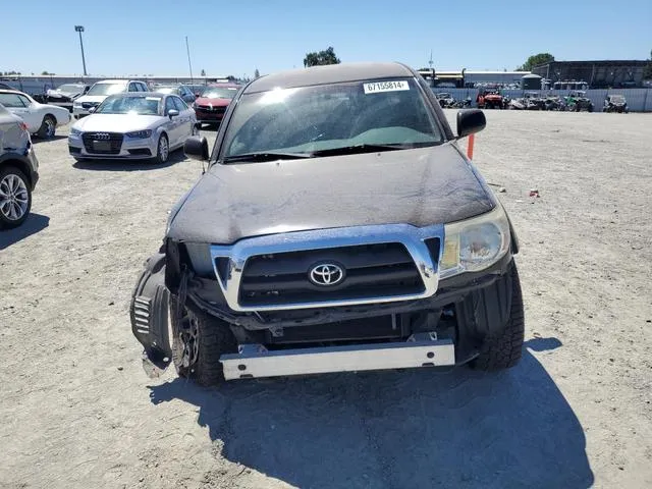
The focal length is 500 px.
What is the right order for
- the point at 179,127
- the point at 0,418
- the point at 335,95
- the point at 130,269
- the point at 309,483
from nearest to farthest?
the point at 309,483 < the point at 0,418 < the point at 335,95 < the point at 130,269 < the point at 179,127

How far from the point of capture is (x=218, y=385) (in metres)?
3.17

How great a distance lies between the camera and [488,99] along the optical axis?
42969 millimetres

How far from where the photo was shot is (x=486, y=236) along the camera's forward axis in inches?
99.3

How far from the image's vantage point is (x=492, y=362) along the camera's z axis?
3.03 m

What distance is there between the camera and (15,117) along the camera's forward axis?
22.0ft

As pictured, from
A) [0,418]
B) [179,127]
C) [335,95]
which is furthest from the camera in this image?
[179,127]

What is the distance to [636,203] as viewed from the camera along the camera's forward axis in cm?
742

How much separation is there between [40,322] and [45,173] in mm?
7460

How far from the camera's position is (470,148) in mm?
8930

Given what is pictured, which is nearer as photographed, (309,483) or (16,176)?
(309,483)

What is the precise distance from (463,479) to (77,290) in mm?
3873

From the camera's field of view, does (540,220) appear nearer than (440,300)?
No

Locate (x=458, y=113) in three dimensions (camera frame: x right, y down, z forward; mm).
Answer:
(1097, -1080, 4141)

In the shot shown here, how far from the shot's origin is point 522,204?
7473 mm

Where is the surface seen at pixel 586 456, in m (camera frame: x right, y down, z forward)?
(1.29, 1.05, 2.48)

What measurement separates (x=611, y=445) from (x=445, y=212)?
146 cm

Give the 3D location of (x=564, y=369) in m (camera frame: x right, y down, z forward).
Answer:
(1.55, 0.81, 3.25)

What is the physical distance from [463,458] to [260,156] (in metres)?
2.33

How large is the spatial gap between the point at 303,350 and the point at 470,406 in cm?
110

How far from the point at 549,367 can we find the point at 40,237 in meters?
5.99

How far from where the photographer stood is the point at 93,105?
16.8 m

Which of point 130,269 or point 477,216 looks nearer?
point 477,216
